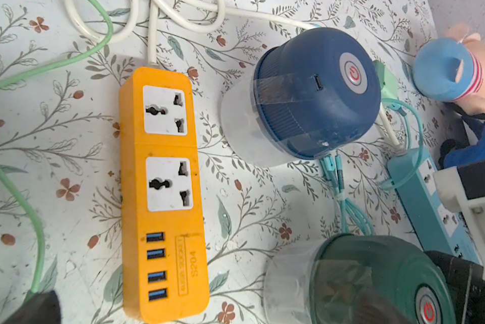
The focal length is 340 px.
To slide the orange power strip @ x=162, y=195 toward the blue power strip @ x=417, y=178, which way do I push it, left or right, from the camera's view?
Right.

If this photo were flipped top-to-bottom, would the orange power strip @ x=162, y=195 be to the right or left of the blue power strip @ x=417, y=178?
Left.

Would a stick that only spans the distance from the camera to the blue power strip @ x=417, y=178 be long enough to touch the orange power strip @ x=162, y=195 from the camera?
Yes.

